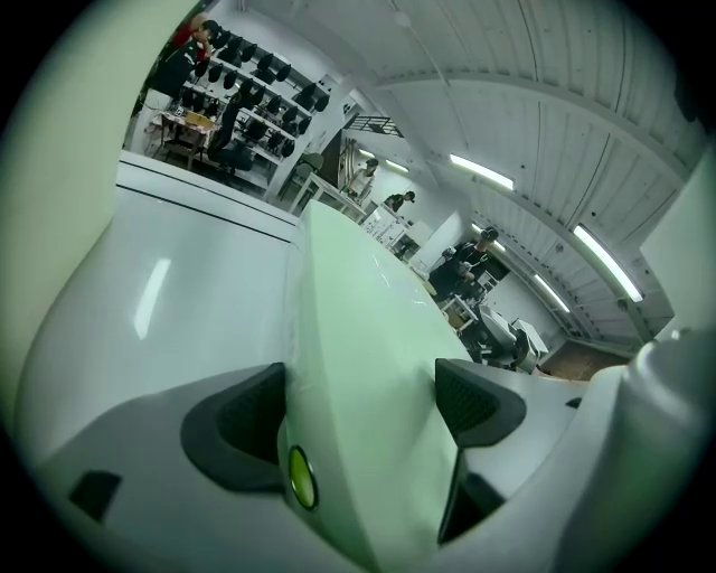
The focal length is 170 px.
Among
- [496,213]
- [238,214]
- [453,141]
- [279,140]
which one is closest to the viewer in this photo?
[238,214]

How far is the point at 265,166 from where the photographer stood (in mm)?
2588

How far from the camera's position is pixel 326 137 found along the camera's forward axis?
12.850ft

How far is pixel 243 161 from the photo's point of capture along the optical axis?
1.568 metres

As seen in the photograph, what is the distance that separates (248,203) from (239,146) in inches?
94.17

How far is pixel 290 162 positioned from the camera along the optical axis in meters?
2.409

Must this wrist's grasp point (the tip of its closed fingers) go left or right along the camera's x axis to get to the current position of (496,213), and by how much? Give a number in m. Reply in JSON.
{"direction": "right", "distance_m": 3.312}

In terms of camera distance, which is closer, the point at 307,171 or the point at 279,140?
the point at 279,140

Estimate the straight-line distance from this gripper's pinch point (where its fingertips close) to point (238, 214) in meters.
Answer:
0.274

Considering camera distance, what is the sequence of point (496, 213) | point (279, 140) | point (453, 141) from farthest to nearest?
point (496, 213) > point (453, 141) > point (279, 140)

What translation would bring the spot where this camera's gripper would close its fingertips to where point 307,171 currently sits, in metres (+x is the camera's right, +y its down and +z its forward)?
(-1.036, -2.172, 2.726)

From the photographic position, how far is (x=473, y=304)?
357.4 centimetres

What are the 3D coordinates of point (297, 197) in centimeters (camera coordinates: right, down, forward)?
(-91.2, -121.4, 219.9)

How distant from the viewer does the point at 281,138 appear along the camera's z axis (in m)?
1.831

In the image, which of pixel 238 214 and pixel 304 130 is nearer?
pixel 238 214

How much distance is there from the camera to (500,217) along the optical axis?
10.826 ft

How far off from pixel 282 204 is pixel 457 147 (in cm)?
341.9

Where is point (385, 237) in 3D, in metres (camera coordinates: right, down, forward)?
(0.058, -0.104, 0.387)

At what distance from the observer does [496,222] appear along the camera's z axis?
145.25 inches

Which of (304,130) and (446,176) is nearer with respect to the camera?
(304,130)

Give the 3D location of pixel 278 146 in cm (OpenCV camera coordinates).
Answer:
(-119.1, -196.4, 190.6)

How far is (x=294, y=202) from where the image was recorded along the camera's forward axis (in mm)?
2224

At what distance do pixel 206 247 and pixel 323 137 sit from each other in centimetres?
567.3

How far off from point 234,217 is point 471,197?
16.989 feet

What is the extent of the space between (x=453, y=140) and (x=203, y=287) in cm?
392.4

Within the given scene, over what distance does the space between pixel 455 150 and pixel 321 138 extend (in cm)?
364.6
